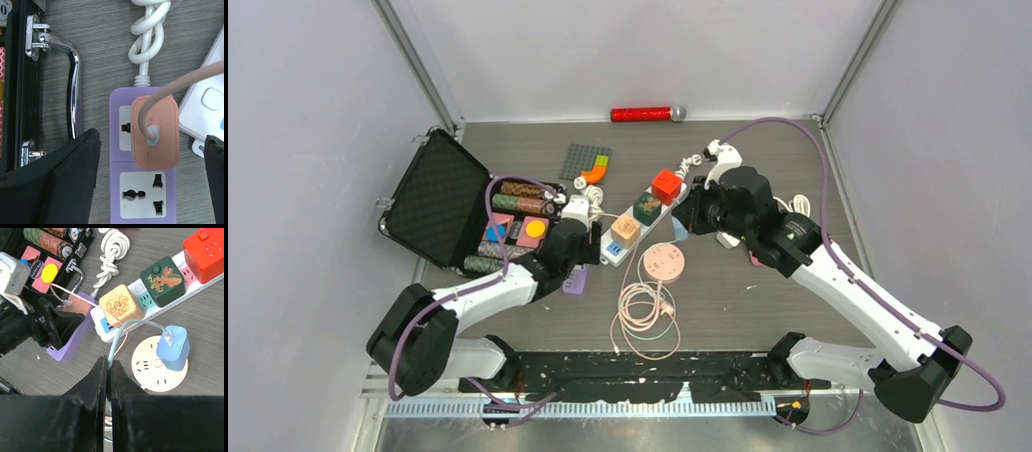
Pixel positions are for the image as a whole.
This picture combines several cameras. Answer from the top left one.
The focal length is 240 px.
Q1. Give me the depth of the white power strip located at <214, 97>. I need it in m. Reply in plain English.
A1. Looking through the camera, the white power strip located at <214, 97> is about 0.172 metres away.

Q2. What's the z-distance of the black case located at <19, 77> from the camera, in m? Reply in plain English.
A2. The estimated depth of the black case located at <19, 77> from the camera is 0.190 metres.

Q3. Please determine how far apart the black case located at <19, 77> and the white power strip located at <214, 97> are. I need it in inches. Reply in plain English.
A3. The vector from the black case located at <19, 77> to the white power strip located at <214, 97> has a length of 5.7 inches.

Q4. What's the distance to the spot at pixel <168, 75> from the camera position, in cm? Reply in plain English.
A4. Measured from the camera, the spot at pixel <168, 75> is 21.0 centimetres away.

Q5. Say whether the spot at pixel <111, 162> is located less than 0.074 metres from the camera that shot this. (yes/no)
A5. No

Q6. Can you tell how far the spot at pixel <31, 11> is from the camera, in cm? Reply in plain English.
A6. In camera coordinates, the spot at pixel <31, 11> has a depth of 20.1 centimetres.

